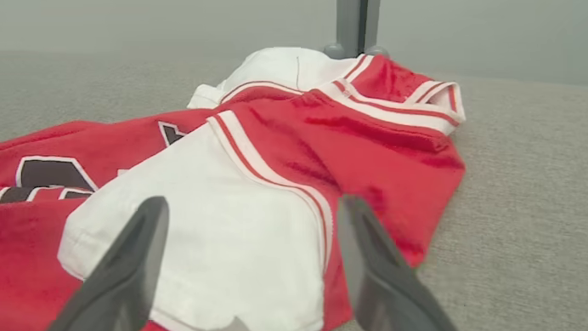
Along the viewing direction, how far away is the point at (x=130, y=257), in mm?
I'd estimate 82mm.
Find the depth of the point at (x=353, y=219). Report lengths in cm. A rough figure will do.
10cm.
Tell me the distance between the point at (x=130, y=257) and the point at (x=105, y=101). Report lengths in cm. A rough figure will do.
About 32cm.
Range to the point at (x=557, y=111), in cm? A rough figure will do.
The depth is 34cm.
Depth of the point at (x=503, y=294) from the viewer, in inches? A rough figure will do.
Looks like 8in.
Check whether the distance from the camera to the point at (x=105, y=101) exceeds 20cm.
yes
